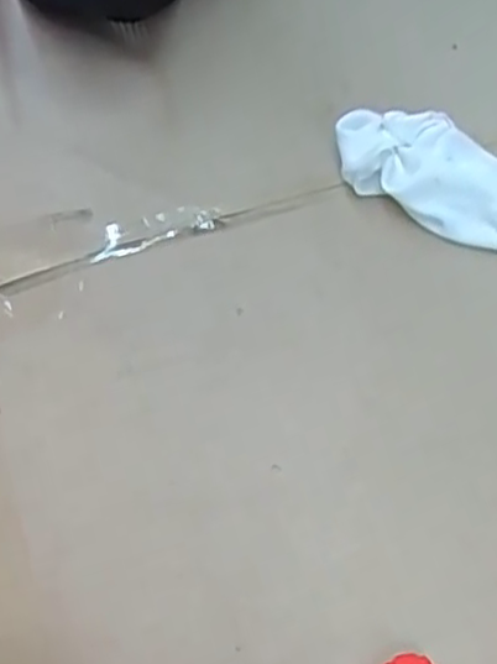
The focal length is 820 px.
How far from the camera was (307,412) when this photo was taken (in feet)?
0.962

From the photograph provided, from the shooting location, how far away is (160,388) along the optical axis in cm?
30.6

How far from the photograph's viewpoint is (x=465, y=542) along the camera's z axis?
0.876 feet

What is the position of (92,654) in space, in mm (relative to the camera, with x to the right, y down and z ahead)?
(-50, 104, 255)

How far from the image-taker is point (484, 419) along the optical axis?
29.2 centimetres

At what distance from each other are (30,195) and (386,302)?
0.160 meters

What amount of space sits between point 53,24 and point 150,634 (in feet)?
0.961

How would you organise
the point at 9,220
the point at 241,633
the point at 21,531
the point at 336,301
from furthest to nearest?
the point at 9,220, the point at 336,301, the point at 21,531, the point at 241,633

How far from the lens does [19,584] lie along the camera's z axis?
27.1 cm

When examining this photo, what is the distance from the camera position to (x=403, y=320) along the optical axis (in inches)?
12.46

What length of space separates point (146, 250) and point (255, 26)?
0.143 m

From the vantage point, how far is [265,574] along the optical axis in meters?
0.262

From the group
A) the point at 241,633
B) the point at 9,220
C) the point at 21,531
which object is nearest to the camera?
the point at 241,633

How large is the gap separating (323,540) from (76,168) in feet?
0.657

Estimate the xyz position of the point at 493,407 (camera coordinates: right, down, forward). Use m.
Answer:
(0.089, 0.028, 0.294)

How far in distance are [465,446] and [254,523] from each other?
3.15 inches

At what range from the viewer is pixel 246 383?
0.987ft

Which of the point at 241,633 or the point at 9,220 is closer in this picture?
the point at 241,633

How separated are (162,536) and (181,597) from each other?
2.3cm

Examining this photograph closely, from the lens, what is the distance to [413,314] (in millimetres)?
318

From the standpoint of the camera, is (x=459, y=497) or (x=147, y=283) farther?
(x=147, y=283)

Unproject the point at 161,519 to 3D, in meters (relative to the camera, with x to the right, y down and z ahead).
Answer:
(-0.030, 0.065, 0.277)

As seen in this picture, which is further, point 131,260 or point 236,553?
point 131,260
